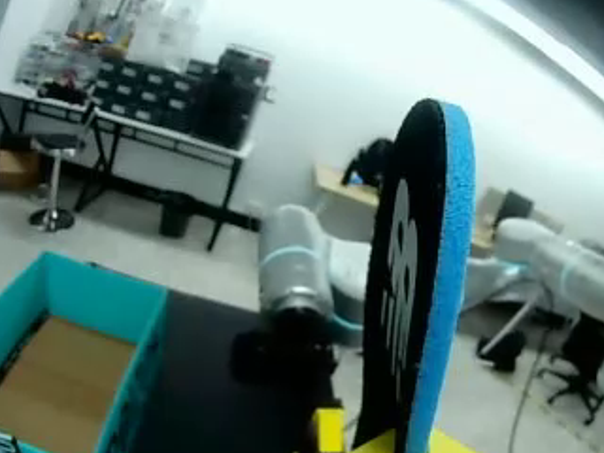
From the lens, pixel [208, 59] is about 9.5 feet away.
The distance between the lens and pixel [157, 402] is 2.1 feet.
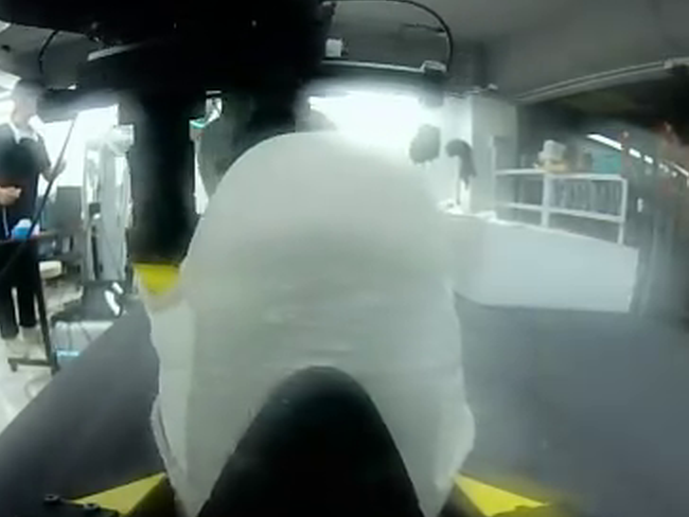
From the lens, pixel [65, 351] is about 5.3 feet away.
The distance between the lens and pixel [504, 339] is 1.1 feet.
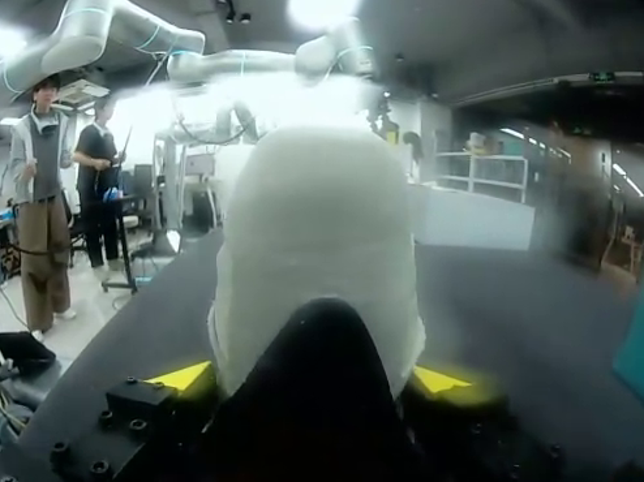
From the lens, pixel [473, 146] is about 11.9 feet away.
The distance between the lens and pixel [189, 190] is 12.8 feet.
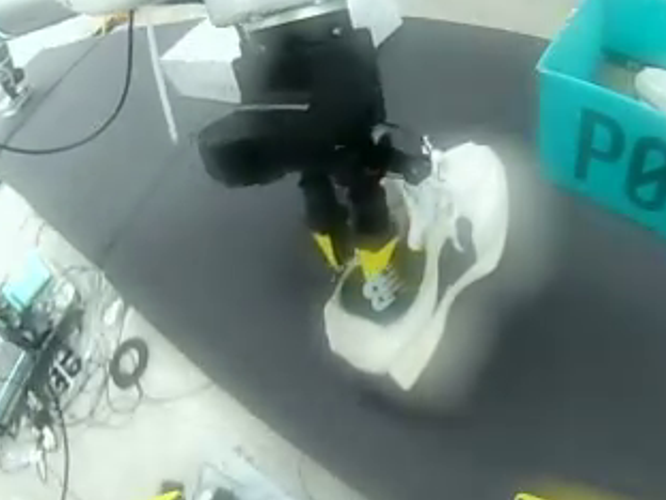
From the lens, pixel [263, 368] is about 1.6 feet away.
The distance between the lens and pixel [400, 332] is 1.2 feet.
